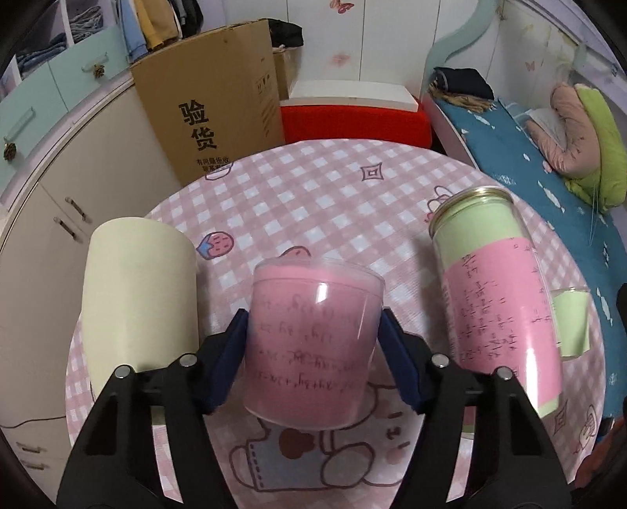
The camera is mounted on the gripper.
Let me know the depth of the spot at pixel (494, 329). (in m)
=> Close to 0.082 m.
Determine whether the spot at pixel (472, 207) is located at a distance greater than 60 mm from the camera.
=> yep
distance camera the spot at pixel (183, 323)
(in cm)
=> 10.8 cm.
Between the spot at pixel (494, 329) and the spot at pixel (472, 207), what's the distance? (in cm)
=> About 6.8 cm.
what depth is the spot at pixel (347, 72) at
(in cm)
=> Somewhere near 106.9 cm.
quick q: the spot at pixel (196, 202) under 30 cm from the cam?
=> yep
